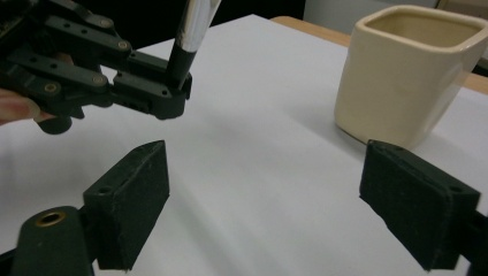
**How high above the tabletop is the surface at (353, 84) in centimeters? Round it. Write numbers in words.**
Six centimetres.

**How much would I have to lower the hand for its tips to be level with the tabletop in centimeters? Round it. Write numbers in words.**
Ten centimetres.

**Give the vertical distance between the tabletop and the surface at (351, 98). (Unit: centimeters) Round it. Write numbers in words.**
Five centimetres.

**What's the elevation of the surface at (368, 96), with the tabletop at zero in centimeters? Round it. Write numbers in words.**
Six centimetres.

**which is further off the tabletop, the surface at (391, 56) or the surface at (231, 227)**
The surface at (391, 56).

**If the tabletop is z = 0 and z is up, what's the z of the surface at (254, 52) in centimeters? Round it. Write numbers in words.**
Zero centimetres.

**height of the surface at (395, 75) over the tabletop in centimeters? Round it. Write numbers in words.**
Eight centimetres.

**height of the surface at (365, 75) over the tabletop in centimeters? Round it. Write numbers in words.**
Seven centimetres.

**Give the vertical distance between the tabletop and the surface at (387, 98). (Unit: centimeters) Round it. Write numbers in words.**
Six centimetres.

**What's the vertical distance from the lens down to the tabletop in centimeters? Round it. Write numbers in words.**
Eighteen centimetres.

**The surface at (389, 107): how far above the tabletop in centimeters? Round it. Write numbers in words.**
Six centimetres.

